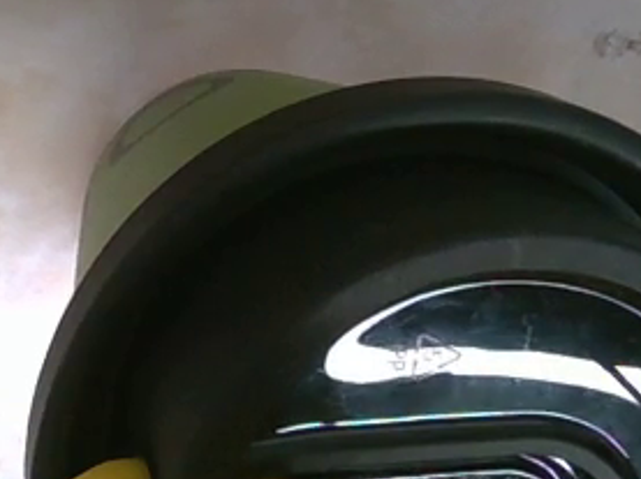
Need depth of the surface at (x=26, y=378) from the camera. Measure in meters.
Its depth is about 0.202 m.
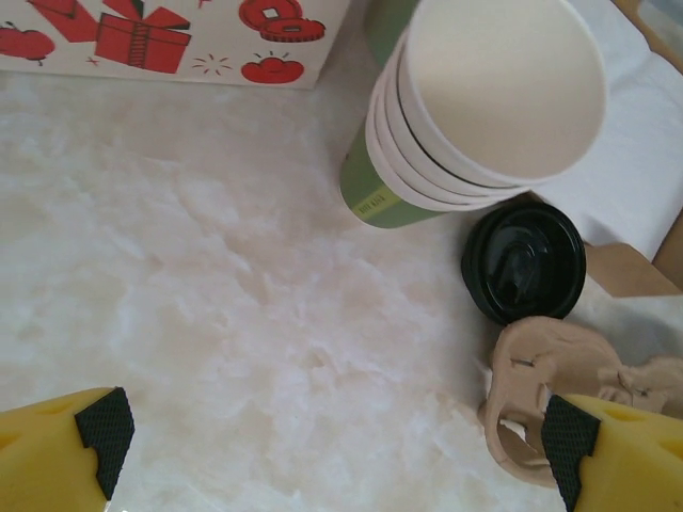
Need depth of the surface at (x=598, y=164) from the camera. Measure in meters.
Its depth is about 0.335 m.
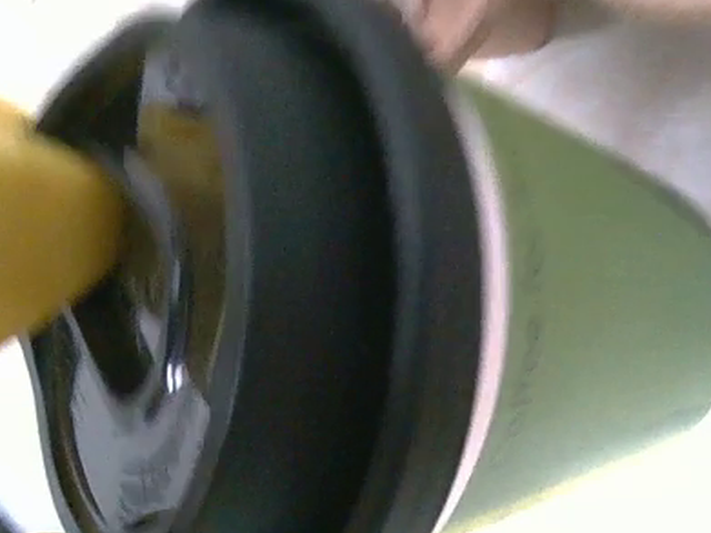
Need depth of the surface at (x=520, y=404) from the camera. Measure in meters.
Its depth is about 0.082 m.
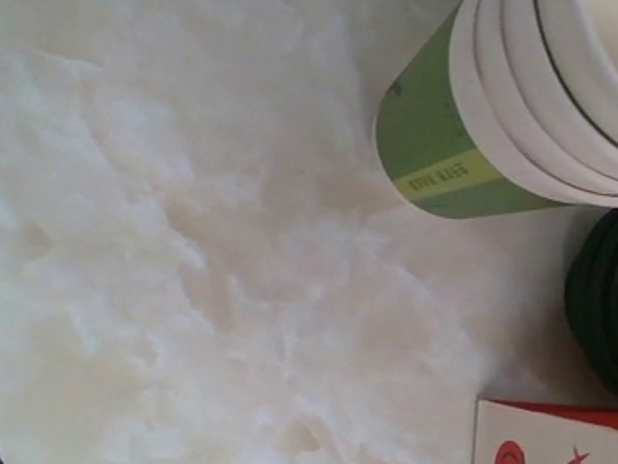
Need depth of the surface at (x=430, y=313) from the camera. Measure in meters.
Its depth is about 0.284 m.
